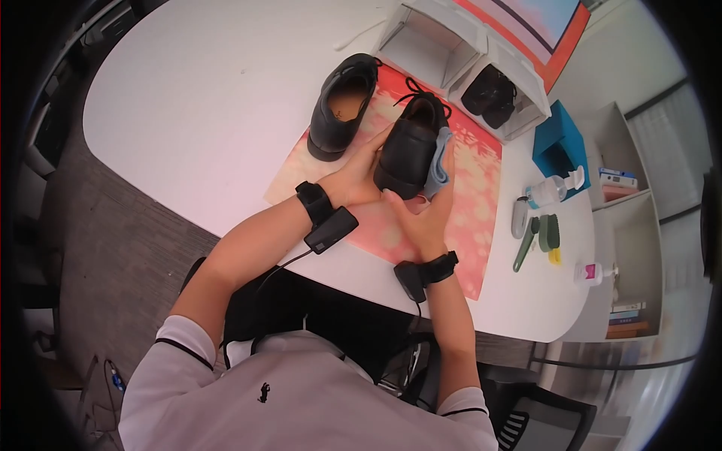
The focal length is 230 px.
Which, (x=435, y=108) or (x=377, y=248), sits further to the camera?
(x=377, y=248)

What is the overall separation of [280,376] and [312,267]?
0.553 feet

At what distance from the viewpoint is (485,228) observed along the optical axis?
17.81 inches

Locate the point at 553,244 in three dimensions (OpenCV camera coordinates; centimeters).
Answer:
(53.0, 5.6, 49.5)

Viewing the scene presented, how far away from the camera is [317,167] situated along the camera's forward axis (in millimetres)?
368

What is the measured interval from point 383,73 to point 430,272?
0.455 meters

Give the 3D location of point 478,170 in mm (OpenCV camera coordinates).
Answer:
(259, -125, 483)

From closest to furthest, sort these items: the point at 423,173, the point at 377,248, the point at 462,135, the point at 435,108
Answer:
1. the point at 423,173
2. the point at 435,108
3. the point at 377,248
4. the point at 462,135

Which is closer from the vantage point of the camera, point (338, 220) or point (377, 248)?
point (338, 220)

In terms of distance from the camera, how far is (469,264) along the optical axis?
0.425m

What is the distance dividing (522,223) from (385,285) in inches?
15.28

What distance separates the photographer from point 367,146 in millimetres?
316

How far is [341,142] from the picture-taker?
1.114 feet

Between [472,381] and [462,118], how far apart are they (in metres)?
0.578

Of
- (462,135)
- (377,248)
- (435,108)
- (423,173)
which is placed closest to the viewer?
(423,173)

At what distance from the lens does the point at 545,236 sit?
1.691 feet

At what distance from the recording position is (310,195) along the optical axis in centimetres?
30.6

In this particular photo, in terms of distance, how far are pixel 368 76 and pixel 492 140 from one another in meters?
0.402

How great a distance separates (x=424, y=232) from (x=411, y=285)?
0.092 meters

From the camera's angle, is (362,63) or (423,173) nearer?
(423,173)

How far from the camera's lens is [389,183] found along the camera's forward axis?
0.291 meters

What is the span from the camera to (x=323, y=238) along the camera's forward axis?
29.8cm

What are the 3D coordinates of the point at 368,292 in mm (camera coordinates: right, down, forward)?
(2, 107, 353)
